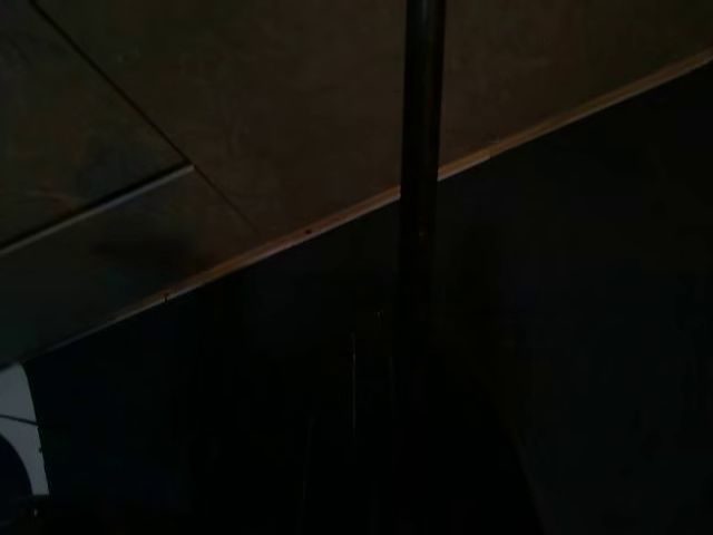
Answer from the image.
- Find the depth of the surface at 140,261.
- 53.9 centimetres
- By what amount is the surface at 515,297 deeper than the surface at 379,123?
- 16.6 centimetres
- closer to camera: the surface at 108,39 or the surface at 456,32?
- the surface at 108,39
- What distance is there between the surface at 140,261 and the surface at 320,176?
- 24.0 centimetres
